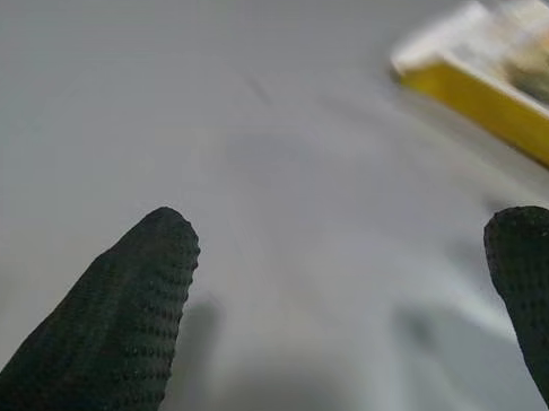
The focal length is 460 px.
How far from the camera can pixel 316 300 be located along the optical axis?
0.183 meters

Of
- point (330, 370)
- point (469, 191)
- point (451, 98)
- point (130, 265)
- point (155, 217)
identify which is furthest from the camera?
point (451, 98)

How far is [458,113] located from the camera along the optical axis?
310 mm

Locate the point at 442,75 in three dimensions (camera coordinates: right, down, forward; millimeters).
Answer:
(113, -88, 303)

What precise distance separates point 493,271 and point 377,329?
8.7cm

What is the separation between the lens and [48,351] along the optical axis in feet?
0.204

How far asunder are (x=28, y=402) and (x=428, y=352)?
0.148 m

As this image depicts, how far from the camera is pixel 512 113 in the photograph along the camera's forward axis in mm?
271

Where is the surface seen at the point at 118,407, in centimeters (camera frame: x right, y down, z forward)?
(-2.1, 2.8, 6.4)

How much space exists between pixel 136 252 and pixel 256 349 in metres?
0.097

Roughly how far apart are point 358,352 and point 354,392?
0.015 meters

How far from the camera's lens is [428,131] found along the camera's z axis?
0.289 metres

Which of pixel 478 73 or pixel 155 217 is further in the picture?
pixel 478 73

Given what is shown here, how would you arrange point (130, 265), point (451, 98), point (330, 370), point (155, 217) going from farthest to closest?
point (451, 98) → point (330, 370) → point (155, 217) → point (130, 265)

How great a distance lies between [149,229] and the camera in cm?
9.0

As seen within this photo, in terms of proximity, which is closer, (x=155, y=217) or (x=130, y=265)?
(x=130, y=265)

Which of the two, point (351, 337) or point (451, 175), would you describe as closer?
point (351, 337)

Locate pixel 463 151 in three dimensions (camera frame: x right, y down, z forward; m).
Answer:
(0.116, -0.033, 0.275)

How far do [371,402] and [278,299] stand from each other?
5.1 centimetres

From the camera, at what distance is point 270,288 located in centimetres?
18.6

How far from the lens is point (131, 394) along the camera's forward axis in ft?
0.221

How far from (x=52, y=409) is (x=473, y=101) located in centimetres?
29.6

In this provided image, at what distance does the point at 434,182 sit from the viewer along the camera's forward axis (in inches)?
9.81
